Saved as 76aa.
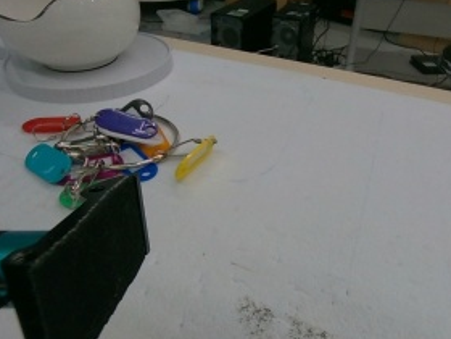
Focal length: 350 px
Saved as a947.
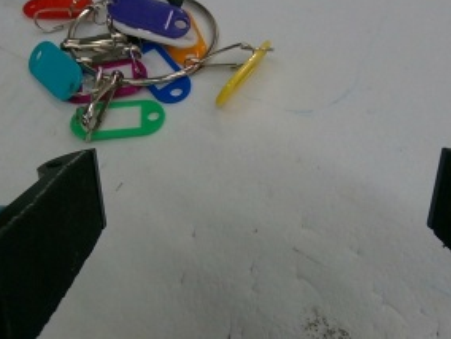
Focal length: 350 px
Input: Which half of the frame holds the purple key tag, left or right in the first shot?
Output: left
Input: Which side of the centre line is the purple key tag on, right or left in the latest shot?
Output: left
